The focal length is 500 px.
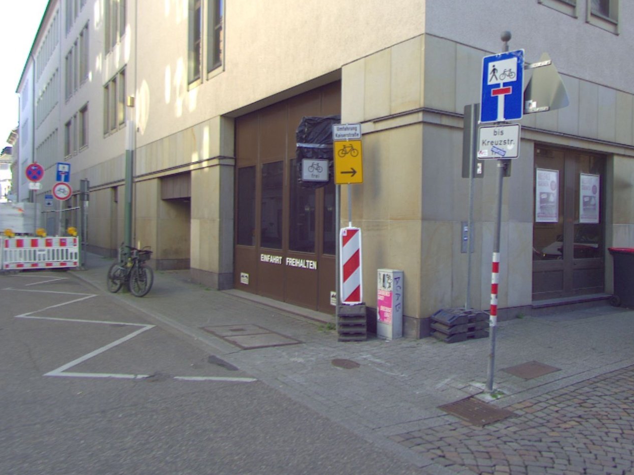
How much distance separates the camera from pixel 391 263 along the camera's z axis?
7.21 m

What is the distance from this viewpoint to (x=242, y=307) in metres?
9.78

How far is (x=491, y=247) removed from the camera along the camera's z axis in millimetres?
7394

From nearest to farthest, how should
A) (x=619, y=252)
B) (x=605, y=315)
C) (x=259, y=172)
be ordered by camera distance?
(x=605, y=315)
(x=619, y=252)
(x=259, y=172)

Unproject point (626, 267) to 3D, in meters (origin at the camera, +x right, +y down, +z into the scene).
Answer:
(5.56, 0.52, 8.83)

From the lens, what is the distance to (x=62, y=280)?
14309 millimetres

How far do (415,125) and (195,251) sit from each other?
8.34 meters

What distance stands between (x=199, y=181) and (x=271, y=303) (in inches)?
182

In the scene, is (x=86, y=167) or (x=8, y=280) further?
(x=86, y=167)

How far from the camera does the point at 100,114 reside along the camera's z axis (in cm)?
2291

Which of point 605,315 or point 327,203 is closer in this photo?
point 605,315

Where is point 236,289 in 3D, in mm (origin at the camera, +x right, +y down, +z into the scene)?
(-1946, 1205, 12222)

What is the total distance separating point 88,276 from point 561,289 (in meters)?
12.4

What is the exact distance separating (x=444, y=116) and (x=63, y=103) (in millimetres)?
31613

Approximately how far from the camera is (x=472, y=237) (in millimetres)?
7166

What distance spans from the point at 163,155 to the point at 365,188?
9.74m

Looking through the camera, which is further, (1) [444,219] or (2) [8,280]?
(2) [8,280]

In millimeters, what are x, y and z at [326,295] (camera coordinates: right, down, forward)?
(172, 1037, 9292)

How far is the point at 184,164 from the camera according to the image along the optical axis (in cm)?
1411

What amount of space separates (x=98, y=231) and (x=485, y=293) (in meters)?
20.4

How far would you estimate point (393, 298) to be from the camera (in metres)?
6.87

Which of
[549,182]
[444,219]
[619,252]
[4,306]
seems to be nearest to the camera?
[444,219]

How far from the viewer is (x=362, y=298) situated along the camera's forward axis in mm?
7156
